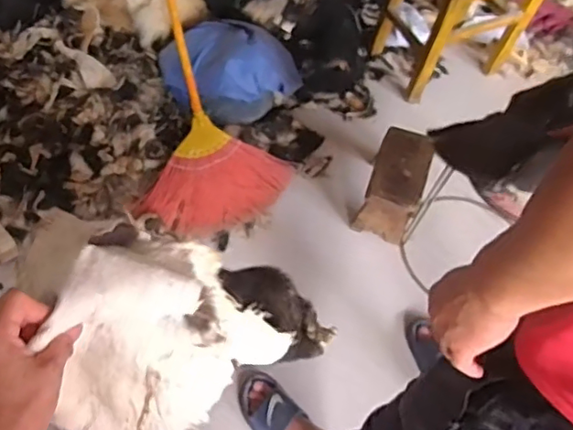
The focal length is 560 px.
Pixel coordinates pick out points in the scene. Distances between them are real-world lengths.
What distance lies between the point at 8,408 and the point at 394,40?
1.632 meters

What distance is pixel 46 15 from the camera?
159.3cm

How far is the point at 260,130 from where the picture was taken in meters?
1.579

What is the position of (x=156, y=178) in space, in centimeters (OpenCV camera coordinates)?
(-34.2, -9.5, 144.8)

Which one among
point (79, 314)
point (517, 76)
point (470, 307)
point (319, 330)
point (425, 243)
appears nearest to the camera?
point (79, 314)

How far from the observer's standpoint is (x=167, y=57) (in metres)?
1.483

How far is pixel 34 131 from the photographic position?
1475 mm

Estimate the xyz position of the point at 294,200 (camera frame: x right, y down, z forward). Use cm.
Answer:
(1.4, -4.1, 150.7)

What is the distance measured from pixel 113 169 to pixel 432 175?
79.3 cm

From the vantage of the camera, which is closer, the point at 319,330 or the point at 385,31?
the point at 319,330

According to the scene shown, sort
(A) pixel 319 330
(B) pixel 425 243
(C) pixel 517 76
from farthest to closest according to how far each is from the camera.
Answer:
(C) pixel 517 76 → (B) pixel 425 243 → (A) pixel 319 330

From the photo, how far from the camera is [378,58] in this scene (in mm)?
1759

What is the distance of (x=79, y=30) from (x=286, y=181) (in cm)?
76.3

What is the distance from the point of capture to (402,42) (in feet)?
5.787

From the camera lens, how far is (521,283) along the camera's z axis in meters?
0.501

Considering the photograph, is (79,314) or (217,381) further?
(217,381)

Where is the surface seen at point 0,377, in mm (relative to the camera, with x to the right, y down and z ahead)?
(-200, 114, 379)

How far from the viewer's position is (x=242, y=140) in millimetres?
1513

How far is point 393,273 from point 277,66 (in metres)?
0.588

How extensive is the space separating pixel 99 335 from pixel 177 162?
940 millimetres

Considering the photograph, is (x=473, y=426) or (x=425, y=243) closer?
(x=473, y=426)

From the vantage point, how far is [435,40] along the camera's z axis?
4.960ft

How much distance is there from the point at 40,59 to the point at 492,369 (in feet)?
4.635
